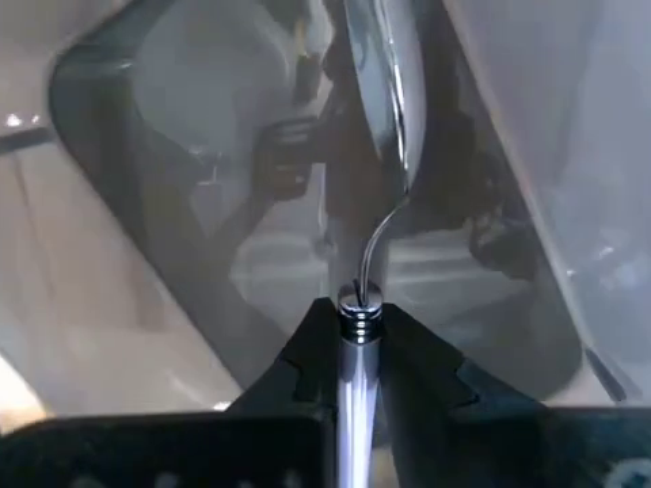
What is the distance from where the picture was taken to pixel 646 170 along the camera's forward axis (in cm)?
12.4

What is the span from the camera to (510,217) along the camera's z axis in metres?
0.135

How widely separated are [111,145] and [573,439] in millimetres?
149

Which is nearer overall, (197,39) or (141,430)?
(141,430)

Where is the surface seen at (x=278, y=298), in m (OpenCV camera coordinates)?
(-0.017, 0.020, 0.159)

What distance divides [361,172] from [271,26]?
4.9cm

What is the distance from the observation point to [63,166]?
149 mm

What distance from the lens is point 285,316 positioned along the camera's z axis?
0.529 feet

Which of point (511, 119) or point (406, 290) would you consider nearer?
point (511, 119)

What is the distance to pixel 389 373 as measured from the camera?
8.3 centimetres

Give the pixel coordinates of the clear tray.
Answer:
(155, 204)

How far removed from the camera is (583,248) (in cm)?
13.6

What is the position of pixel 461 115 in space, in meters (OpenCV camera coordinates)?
(0.039, -0.037, 0.125)

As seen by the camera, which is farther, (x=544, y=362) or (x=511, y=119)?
(x=544, y=362)

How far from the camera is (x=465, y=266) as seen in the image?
143 millimetres

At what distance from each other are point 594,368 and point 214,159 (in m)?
0.148

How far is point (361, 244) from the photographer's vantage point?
145 millimetres
